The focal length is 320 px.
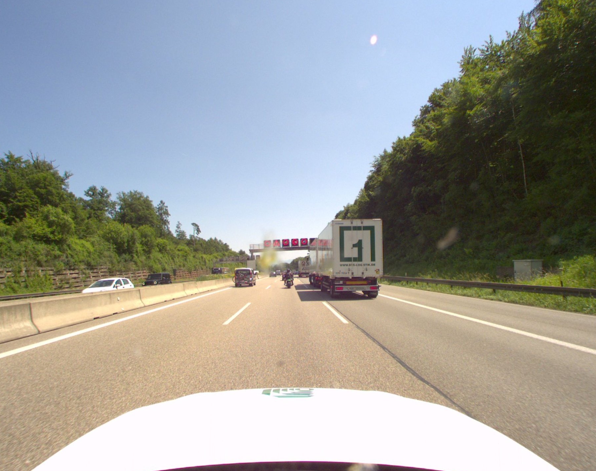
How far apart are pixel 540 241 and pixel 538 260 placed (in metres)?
6.74

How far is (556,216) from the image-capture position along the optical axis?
2337 centimetres

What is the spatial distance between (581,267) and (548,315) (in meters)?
7.35

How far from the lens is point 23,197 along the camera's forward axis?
196ft

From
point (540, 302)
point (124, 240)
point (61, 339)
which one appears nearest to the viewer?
point (61, 339)

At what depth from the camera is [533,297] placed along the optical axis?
12.7m

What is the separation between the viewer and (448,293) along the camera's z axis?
18.4 m

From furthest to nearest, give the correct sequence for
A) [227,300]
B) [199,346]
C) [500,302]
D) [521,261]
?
1. [521,261]
2. [227,300]
3. [500,302]
4. [199,346]

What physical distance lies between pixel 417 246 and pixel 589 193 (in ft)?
73.7

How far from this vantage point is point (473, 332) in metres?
7.38

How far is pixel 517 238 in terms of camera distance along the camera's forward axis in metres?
24.1

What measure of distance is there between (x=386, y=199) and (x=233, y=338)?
5720 cm

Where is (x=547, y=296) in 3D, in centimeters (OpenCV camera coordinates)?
(933, 233, 1235)

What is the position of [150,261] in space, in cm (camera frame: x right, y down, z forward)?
(-3201, 567, 6735)

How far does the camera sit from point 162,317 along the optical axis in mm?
10002

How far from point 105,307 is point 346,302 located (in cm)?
953

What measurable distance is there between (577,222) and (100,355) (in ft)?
81.7

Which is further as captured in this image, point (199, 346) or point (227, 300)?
point (227, 300)

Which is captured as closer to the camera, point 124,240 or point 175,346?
point 175,346

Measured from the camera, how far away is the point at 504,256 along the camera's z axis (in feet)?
72.1

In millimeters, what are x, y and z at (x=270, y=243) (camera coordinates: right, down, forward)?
(-5860, 1775, 66238)

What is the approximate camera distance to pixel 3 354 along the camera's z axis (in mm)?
5607
